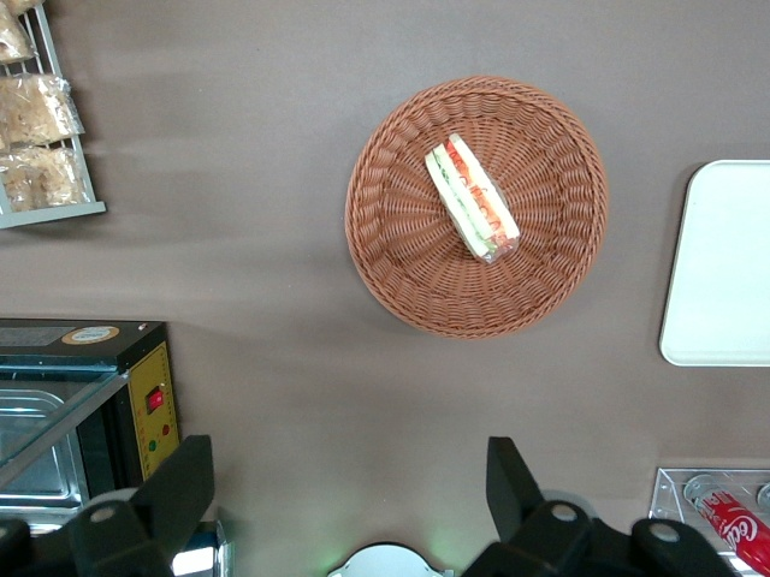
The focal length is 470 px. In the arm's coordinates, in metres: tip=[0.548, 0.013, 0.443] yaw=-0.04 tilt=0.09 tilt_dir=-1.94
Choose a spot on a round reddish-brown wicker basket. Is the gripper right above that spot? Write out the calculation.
Round reddish-brown wicker basket: pixel (397, 241)
Going straight down, the gripper lands at: (386, 250)
Offset right in the picture ≈ 0.014 m
Offset up in the picture ≈ 0.011 m
Picture right, in the arm's axes = (cos(yaw), sin(yaw)) = (cos(-0.04), sin(-0.04)) = (0.999, -0.040)
Picture up, in the arm's axes = (-sin(yaw), cos(yaw)) = (0.040, 0.999)
Move = offset right × picture right + offset up × picture up = 0.014 × (0.999, -0.040) + 0.011 × (0.040, 0.999) = (0.014, 0.010) m
New position = tip + move = (0.548, 0.013) + (0.014, 0.010) = (0.562, 0.023) m
Distance to move = √(0.014² + 0.010²) = 0.017 m
Lined up (within 0.02 m)? 0.017 < 0.02, so yes
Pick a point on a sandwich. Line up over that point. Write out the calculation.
Sandwich: pixel (473, 202)
Going straight down, the gripper lands at: (386, 250)
Offset right in the picture ≈ 0.092 m
Offset up in the picture ≈ 0.063 m
Picture right, in the arm's axes = (cos(yaw), sin(yaw)) = (cos(-0.04), sin(-0.04)) = (0.999, -0.040)
Picture up, in the arm's axes = (-sin(yaw), cos(yaw)) = (0.040, 0.999)
Move = offset right × picture right + offset up × picture up = 0.092 × (0.999, -0.040) + 0.063 × (0.040, 0.999) = (0.094, 0.059) m
New position = tip + move = (0.548, 0.013) + (0.094, 0.059) = (0.642, 0.072) m
Distance to move = √(0.094² + 0.059²) = 0.111 m
Lined up before moving (within 0.02 m)? 0.111 ≥ 0.02, so no
